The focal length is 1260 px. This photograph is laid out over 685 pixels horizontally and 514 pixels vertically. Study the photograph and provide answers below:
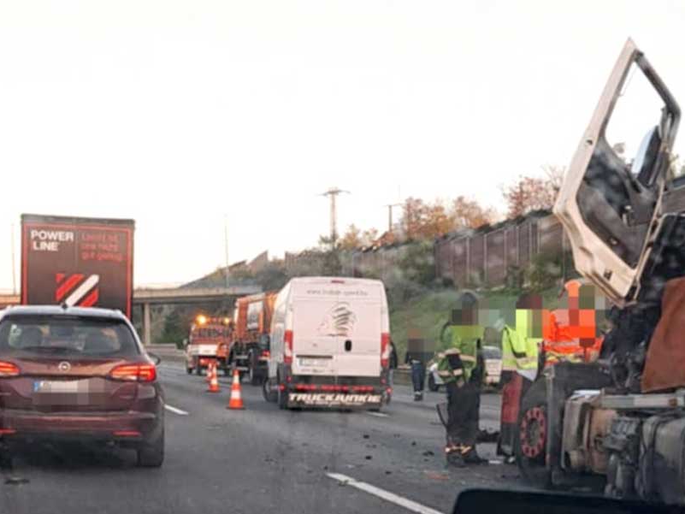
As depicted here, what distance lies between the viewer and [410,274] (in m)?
34.3

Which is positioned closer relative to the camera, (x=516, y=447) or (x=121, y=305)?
(x=516, y=447)

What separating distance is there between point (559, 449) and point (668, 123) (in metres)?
2.83

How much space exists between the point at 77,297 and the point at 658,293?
14.4 meters

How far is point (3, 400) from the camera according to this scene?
11046 mm

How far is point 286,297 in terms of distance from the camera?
73.9ft

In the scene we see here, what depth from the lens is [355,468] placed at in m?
12.3

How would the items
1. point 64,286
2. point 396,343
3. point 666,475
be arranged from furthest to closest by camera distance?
point 396,343 > point 64,286 > point 666,475

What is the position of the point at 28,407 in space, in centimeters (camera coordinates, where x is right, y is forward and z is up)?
(-276, 1108, -132)

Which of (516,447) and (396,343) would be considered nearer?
(516,447)

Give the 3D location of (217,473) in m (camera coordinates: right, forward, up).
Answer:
(-1.15, 11.65, -2.00)

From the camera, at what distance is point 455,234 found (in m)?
35.0

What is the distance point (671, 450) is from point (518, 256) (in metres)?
22.7

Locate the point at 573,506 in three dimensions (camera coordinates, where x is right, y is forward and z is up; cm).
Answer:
(61, 332, -65)

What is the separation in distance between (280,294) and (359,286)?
3263 millimetres

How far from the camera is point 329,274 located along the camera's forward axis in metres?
47.5

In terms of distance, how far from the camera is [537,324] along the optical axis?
11630 mm

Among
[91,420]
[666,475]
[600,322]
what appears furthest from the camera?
[91,420]

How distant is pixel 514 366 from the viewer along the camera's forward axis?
38.1 ft

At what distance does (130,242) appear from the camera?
2163 centimetres

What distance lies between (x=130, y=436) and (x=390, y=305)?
63.1ft

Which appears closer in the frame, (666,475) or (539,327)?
(666,475)

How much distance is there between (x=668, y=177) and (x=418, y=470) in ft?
15.4
